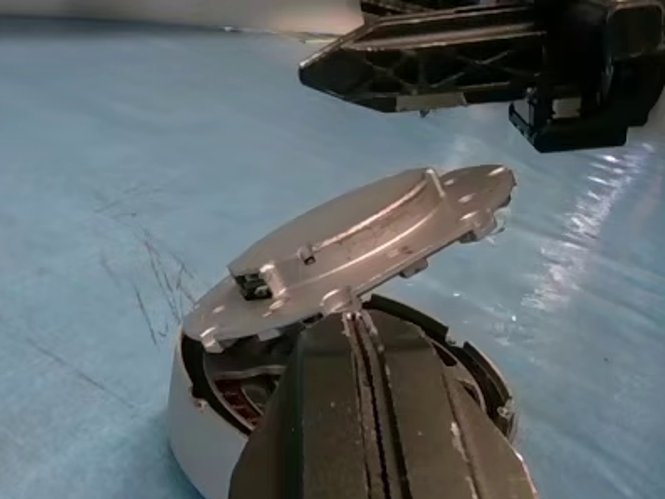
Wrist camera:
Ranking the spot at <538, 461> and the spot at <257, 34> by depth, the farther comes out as the spot at <257, 34>.
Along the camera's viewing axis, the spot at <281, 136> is 48 cm out.
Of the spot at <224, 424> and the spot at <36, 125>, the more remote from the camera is the spot at <36, 125>.
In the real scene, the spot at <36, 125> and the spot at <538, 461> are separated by 33 cm, point to point.
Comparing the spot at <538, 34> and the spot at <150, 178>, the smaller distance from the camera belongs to the spot at <538, 34>.
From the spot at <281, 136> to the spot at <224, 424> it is 36 cm.
